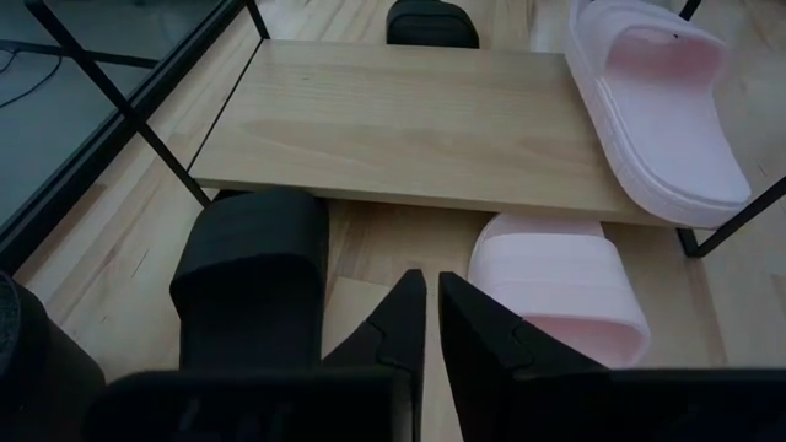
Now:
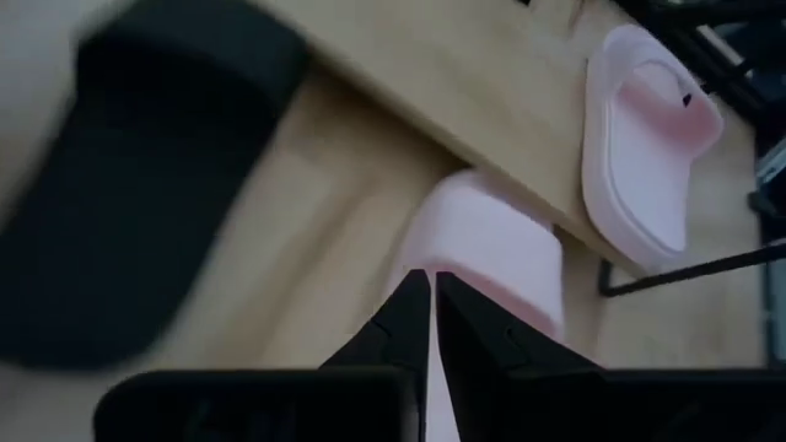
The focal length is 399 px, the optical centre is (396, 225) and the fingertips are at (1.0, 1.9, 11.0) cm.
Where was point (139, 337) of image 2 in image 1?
out of view
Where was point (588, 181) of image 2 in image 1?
[618, 169]
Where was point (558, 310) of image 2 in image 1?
[632, 309]
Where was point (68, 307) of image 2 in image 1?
out of view
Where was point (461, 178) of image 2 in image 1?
[492, 226]
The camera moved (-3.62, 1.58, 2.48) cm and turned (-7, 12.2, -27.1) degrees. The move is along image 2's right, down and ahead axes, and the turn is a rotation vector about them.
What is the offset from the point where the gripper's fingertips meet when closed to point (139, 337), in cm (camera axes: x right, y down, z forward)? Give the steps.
In image 1: out of view, so can't triangulate
Depth ≈ 17.3 cm
Right of the camera ≈ -11.3 cm
Down from the camera ≈ 4.9 cm
From the fingertips = (right, down, depth) − fingertips = (-11.3, 4.9, 17.3) − (1.0, 1.9, 11.0) = (-12.3, 3.0, 6.3) cm
Between the fingers? no
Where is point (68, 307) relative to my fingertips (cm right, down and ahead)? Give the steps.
In image 1: out of view, so can't triangulate
Depth ≈ 16.1 cm
Right of the camera ≈ -13.4 cm
Down from the camera ≈ 3.4 cm
From the fingertips = (right, down, depth) − fingertips = (-13.4, 3.4, 16.1) − (1.0, 1.9, 11.0) = (-14.4, 1.5, 5.1) cm
Between the fingers? no
